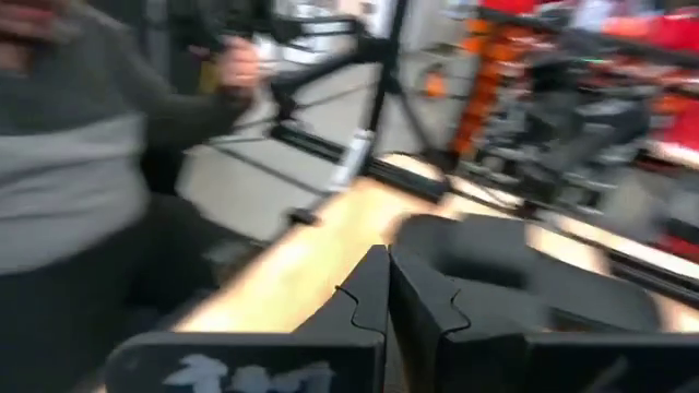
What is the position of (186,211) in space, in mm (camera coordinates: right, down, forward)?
(-415, 33, 884)

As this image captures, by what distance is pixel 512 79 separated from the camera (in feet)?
6.827

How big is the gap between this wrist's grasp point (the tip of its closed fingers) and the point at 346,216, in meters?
0.559

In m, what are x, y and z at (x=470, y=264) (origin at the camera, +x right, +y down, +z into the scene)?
(0.104, 0.058, 0.307)

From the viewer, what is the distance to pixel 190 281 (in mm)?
763

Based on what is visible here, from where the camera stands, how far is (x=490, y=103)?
2255 mm

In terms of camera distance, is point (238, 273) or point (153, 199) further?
point (153, 199)

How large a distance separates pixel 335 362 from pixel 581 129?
0.552 m

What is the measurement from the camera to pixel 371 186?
783 millimetres

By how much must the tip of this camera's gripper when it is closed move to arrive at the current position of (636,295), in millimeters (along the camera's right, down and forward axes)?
(253, 71, 213)

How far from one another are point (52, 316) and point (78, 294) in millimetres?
51

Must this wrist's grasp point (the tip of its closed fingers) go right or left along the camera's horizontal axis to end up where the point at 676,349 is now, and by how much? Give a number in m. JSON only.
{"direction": "right", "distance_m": 0.021}

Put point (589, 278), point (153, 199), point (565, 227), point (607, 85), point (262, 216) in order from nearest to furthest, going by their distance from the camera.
point (589, 278) → point (607, 85) → point (565, 227) → point (153, 199) → point (262, 216)

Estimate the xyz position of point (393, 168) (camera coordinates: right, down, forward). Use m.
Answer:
(0.100, -0.069, 0.829)

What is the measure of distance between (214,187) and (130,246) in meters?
1.466

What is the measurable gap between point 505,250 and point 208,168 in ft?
7.553

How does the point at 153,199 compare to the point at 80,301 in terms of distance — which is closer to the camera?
the point at 80,301

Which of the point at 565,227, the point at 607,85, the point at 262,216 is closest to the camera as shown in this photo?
the point at 607,85

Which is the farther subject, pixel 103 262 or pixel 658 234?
pixel 658 234

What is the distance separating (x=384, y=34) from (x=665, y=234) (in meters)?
2.425

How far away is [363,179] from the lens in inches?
31.52

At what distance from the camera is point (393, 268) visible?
3.45 inches

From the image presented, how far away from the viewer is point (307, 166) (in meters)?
2.554

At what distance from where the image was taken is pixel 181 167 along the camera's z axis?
38.82 inches

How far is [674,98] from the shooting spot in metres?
1.719

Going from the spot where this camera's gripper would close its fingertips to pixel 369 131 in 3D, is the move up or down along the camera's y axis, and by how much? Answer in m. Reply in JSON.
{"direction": "up", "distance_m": 0.162}

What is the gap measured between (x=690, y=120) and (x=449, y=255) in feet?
7.180
